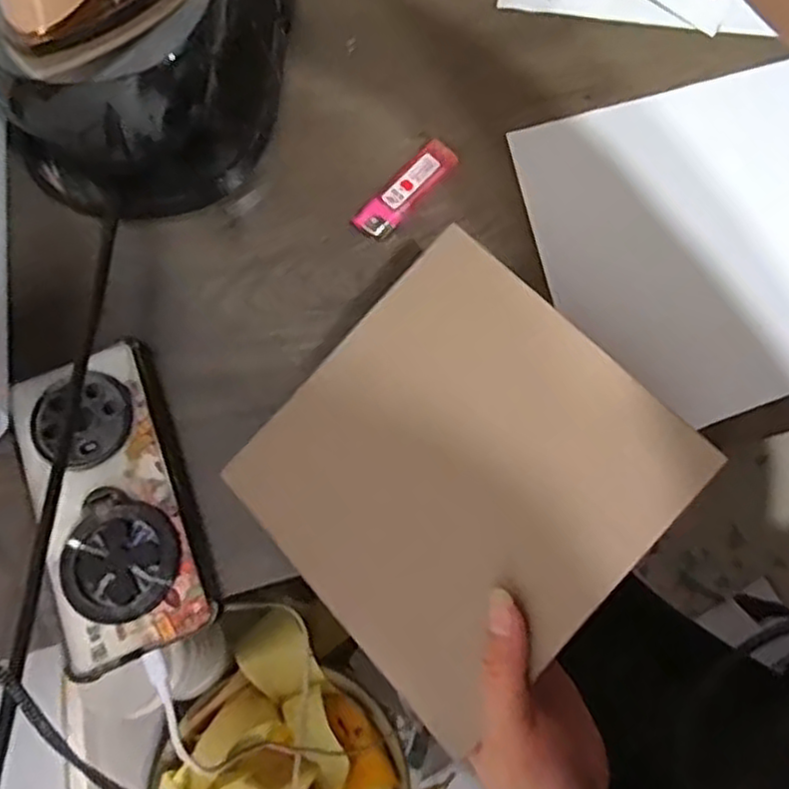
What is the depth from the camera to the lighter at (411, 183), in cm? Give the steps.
Edge pixels: (362, 234), (449, 148)
True span parallel to the image plane ≈ 7.7 cm
Span in the image = sqrt((449 - 362)^2 + (234 - 148)^2) = 122 px
Focal length ≈ 720 px
Distance = focal length * true span / span in the image = 720 * 7.7 / 122 = 45.4 cm
